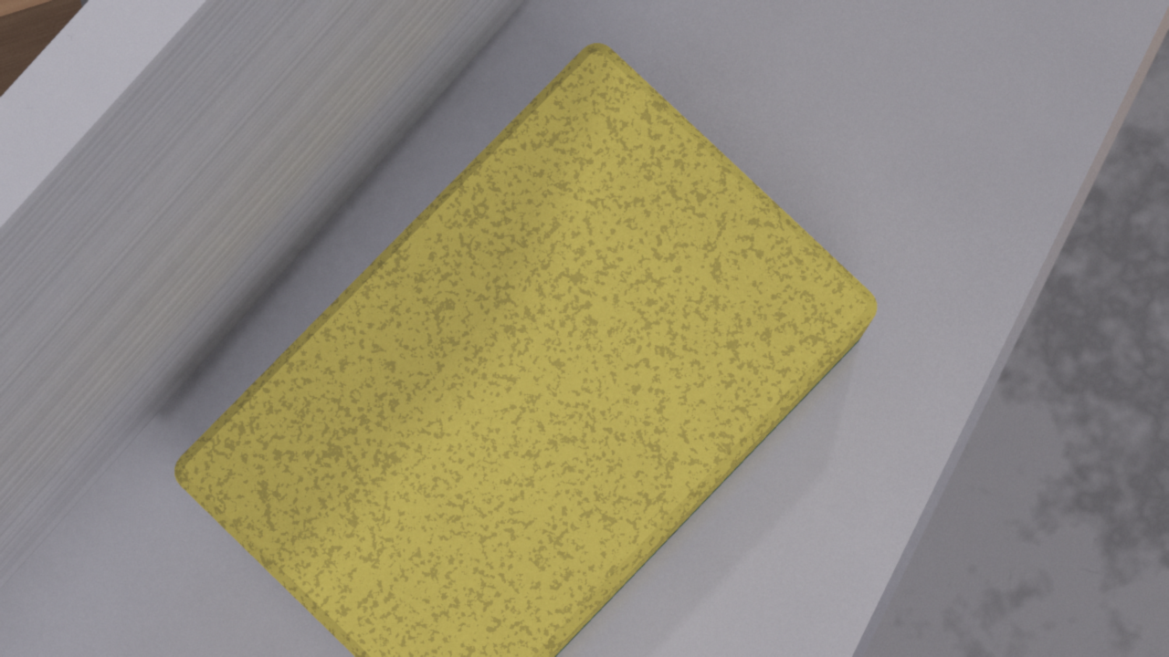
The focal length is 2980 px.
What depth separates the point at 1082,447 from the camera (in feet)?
3.96

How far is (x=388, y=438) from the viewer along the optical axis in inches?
20.51

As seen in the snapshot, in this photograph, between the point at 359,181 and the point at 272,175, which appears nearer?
the point at 272,175

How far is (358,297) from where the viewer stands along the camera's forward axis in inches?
20.65

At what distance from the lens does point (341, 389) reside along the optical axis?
1.713 feet

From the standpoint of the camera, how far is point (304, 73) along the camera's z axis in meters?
0.46

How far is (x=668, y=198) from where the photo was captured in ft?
1.73

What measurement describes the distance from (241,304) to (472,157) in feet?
0.17

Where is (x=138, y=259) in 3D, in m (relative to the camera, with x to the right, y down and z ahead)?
(-0.069, -0.011, 0.459)

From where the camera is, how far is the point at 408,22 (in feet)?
1.63

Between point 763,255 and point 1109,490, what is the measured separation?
0.71m

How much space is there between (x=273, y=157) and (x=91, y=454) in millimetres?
78

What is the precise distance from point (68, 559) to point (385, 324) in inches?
3.11

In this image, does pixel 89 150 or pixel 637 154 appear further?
pixel 637 154

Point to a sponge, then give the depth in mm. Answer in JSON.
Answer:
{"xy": [530, 381], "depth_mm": 522}

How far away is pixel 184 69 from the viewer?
40.5 centimetres

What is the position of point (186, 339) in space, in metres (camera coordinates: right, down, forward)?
(-0.071, 0.002, 0.530)

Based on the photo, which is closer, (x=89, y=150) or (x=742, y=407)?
(x=89, y=150)
